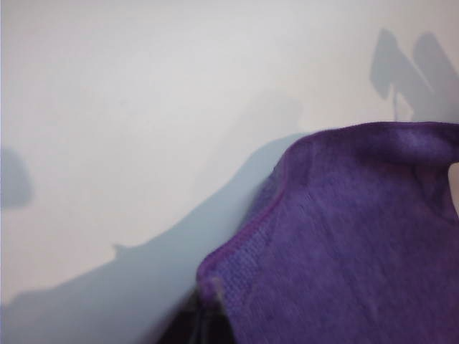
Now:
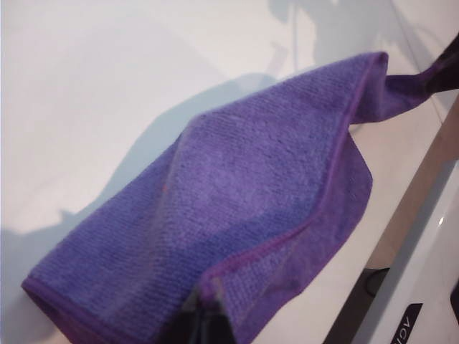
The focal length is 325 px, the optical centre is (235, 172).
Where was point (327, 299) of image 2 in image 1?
out of view
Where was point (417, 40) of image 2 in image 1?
out of view
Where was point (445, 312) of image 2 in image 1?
out of view
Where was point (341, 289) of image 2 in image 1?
out of view
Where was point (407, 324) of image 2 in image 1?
out of view
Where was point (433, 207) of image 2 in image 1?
out of view
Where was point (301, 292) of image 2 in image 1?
out of view
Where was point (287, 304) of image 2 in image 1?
out of view
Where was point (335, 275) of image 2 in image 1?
out of view
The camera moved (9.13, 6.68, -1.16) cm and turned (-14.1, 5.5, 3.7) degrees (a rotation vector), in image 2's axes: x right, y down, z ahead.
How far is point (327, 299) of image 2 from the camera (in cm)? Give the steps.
Match in image 1: out of view, so can't triangulate
Depth ≈ 31.9 cm
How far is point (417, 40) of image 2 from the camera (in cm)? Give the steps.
Match in image 1: out of view, so can't triangulate
Depth ≈ 45.8 cm
